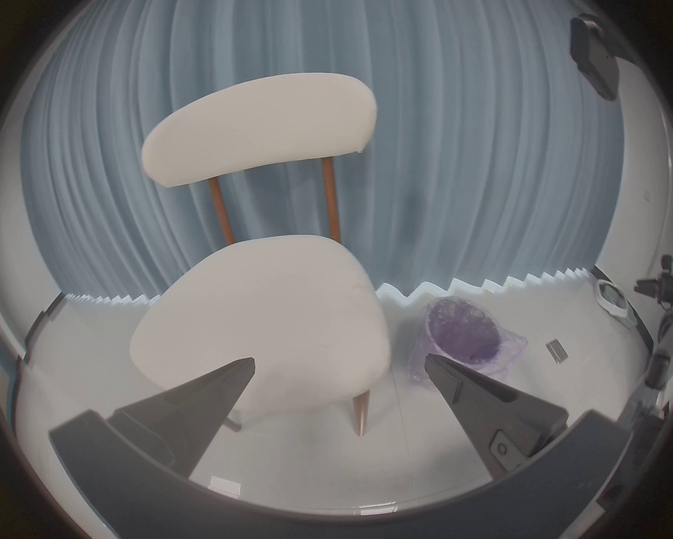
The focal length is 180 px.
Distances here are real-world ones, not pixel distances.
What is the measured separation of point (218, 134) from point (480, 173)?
79.3 cm

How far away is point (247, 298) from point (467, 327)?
1.949ft

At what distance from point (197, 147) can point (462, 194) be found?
0.836 metres

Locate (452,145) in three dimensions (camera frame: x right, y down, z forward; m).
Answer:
(0.417, -0.445, 0.502)

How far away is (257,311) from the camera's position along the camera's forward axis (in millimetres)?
249

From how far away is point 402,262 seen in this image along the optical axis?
75.3 cm

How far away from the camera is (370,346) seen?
190 mm

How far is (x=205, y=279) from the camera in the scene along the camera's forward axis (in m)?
0.321

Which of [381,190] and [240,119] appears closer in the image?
[240,119]

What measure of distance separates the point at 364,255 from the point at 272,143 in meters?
0.488

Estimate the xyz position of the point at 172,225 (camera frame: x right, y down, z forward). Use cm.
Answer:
(-63.5, -17.1, 55.0)

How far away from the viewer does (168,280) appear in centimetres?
70.2

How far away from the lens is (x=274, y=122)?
0.928ft

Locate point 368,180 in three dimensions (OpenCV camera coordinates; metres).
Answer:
(0.101, -0.272, 0.520)

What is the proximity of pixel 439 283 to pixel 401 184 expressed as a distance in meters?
0.522

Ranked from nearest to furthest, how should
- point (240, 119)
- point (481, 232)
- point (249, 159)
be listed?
point (240, 119) → point (249, 159) → point (481, 232)

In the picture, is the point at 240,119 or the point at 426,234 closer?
the point at 240,119

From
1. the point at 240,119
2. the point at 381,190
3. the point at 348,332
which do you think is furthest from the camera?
the point at 381,190

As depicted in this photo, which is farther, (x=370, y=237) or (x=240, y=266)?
(x=370, y=237)

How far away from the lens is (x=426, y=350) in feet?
1.286

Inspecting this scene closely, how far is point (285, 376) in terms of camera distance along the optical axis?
176 millimetres

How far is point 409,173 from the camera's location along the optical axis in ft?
1.860

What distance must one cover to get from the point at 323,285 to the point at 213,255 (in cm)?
30.6
